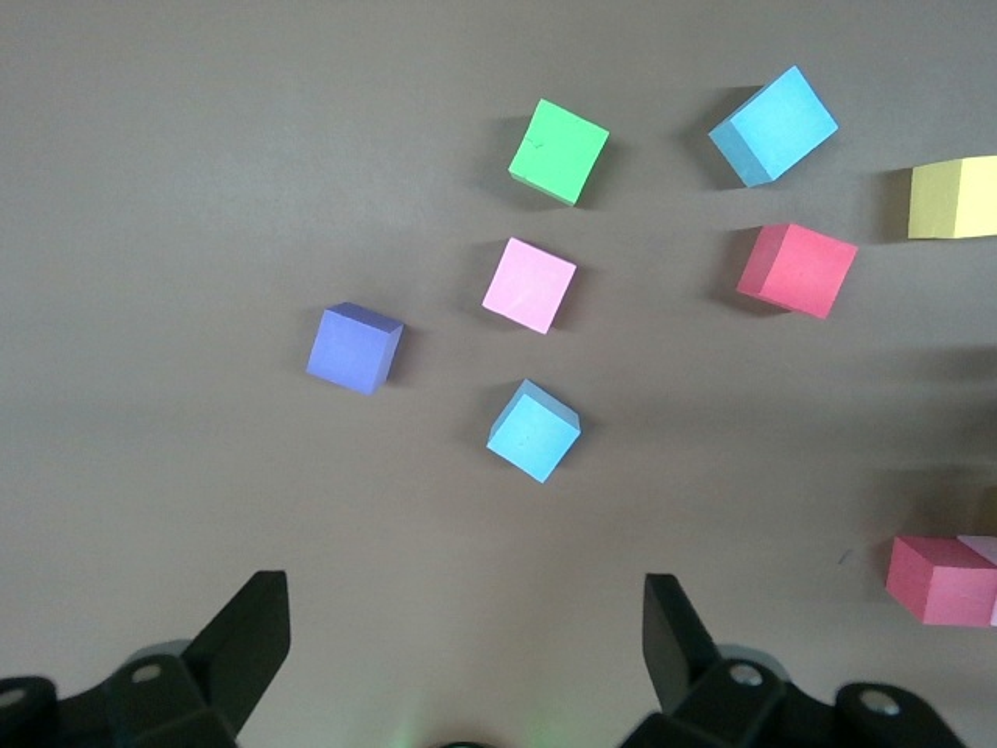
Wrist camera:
Question: Which side of the green cube at (563, 144), left or right in the camera view, faces away from the pink block at (798, 265)?
Answer: left

Question: After rotating the frame by 180°, which direction from the green cube at (563, 144), left or right, would you look to find the pink block at (798, 265)?
Answer: left

Question: Trimming the image from the top edge downward, which of the green cube at (563, 144) or the pink block at (798, 265) stays visible longer?
Answer: the pink block

Question: Treating the image as a 2D array with row 0 at the bottom, is the green cube at (563, 144) in a higher-numbered row than the pink block at (798, 265)?
Answer: yes

